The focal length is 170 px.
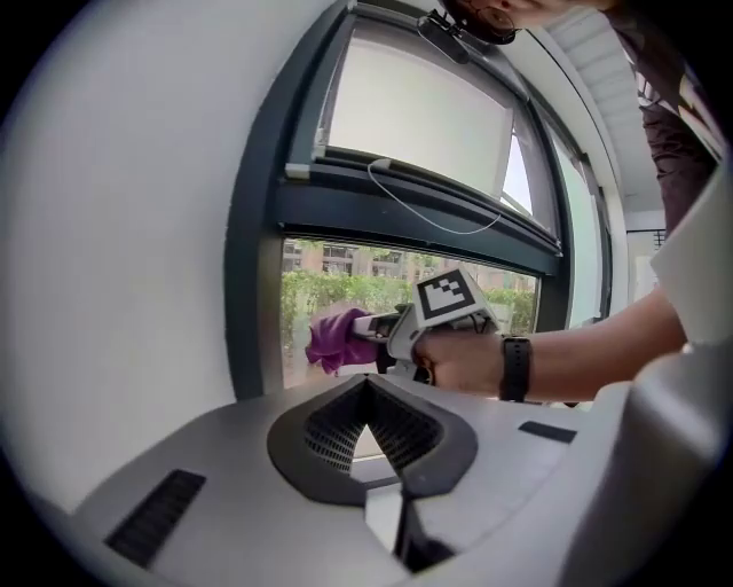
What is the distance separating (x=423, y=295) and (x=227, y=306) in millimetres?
216

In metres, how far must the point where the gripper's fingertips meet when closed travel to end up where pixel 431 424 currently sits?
0.056

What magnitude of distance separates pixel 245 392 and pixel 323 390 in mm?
175

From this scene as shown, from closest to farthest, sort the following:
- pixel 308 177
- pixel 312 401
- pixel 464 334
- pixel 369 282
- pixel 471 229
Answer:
pixel 312 401 < pixel 464 334 < pixel 308 177 < pixel 471 229 < pixel 369 282

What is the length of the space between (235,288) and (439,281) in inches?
8.73

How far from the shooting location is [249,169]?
0.514ft

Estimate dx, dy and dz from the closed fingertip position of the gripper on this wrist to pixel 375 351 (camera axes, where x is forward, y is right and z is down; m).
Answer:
(0.131, 0.007, 0.034)

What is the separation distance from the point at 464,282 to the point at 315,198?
0.695 ft

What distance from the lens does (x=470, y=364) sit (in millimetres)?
142

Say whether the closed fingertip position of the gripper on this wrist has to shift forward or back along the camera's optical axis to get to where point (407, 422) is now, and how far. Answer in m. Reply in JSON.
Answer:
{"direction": "back", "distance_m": 0.042}

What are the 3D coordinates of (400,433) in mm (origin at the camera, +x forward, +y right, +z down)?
(72, 18, 72)

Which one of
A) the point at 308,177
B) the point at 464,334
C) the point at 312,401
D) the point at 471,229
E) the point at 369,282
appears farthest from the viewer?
the point at 369,282

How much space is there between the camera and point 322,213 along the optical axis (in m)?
0.223

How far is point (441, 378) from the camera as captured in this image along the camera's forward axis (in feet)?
0.492

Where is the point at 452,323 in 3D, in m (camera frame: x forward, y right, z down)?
(0.162, 0.089, 0.033)

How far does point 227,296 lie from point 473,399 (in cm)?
23.0

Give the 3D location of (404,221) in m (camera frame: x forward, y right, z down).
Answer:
(0.253, 0.062, -0.106)

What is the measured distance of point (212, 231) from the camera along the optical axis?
0.445 ft

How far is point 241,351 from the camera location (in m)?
0.171

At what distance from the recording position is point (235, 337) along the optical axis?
169mm

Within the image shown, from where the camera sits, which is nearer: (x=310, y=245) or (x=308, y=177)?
(x=308, y=177)

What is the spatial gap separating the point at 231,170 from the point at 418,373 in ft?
1.002

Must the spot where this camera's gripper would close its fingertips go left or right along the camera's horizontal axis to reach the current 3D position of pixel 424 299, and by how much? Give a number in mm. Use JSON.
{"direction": "right", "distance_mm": 54}

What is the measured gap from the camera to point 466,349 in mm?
146

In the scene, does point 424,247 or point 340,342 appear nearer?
point 340,342

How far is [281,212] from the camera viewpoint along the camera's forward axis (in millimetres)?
210
